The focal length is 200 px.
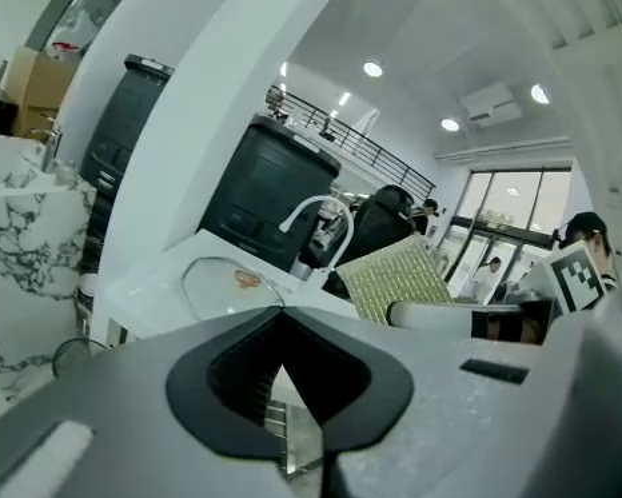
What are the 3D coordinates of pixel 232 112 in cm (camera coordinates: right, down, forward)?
(-21.2, -37.5, 44.8)

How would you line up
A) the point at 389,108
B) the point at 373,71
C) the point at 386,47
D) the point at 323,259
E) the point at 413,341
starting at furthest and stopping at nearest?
the point at 389,108
the point at 373,71
the point at 386,47
the point at 323,259
the point at 413,341

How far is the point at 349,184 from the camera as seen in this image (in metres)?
6.298

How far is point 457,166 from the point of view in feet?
20.892

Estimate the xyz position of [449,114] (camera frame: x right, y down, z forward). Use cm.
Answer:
(461.3, -403.4, 499.0)

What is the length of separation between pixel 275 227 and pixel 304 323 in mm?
906

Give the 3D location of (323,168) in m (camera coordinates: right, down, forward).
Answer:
(0.070, -0.396, 0.950)

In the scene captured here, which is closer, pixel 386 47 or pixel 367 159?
pixel 386 47

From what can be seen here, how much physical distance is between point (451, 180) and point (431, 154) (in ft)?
4.008

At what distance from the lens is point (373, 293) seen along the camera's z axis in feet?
0.616

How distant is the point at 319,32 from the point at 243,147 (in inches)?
245.55

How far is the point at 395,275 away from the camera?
0.187 metres

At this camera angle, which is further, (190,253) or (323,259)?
(323,259)

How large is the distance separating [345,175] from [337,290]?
5545 millimetres

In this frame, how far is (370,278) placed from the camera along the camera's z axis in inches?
7.61

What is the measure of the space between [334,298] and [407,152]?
7205 millimetres

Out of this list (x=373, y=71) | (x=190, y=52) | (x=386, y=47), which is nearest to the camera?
(x=190, y=52)

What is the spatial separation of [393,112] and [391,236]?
21.142ft

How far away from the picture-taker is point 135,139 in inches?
24.94

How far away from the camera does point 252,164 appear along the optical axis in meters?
0.832

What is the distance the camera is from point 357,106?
5529 mm

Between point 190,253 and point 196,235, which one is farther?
point 196,235

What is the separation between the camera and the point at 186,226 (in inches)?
23.16
